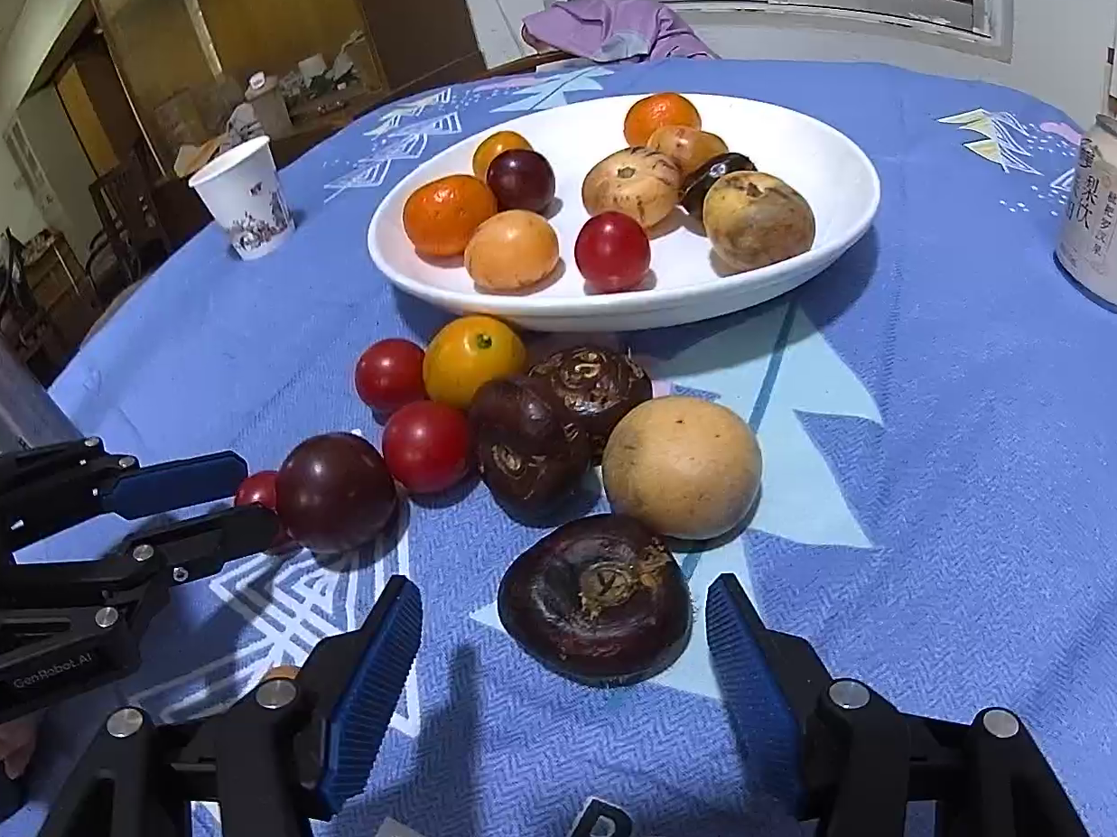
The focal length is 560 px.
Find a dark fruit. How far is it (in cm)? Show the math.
Pixel: (595, 599)
Edge pixels: (533, 657), (669, 552)
Apparent size = √((669 − 533)² + (657 − 552)²) = 172 px
Physical size ≈ 4.3 cm
Distance = focal length × physical size / apparent size = 560 × 4.3 / 172 = 14.0 cm
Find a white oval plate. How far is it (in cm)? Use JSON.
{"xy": [786, 143], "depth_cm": 27.0}
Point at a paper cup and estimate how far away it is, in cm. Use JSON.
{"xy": [238, 188], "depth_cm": 32.8}
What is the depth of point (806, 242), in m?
0.191
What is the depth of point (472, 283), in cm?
24.6
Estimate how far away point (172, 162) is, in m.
1.384
